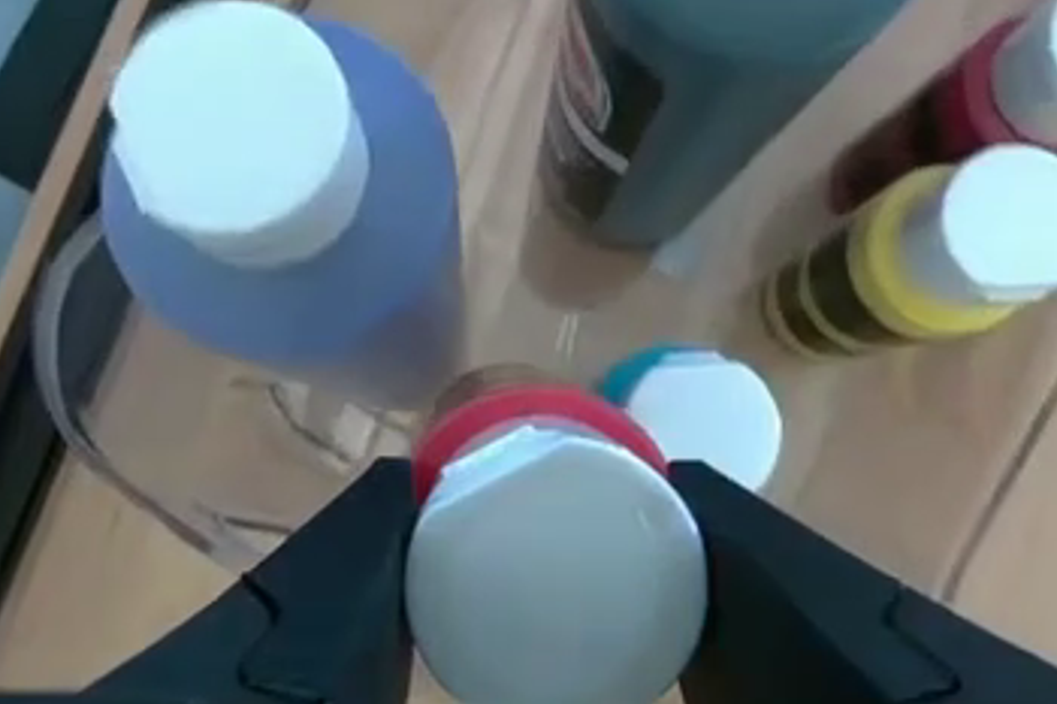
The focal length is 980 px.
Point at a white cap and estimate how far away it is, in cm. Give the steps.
Location: (237, 128)
Edges: (124, 172), (347, 98)
Size in the image = √((347 - 124)² + (172 - 98)²) = 235 px
Physical size ≈ 2.6 cm
Distance from the camera = focal length × physical size / size in the image = 980 × 2.6 / 235 = 10.8 cm
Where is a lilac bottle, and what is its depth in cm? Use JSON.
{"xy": [276, 188], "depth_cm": 10.8}
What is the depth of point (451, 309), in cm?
18.2
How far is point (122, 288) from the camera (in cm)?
27.2
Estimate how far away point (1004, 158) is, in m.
0.168
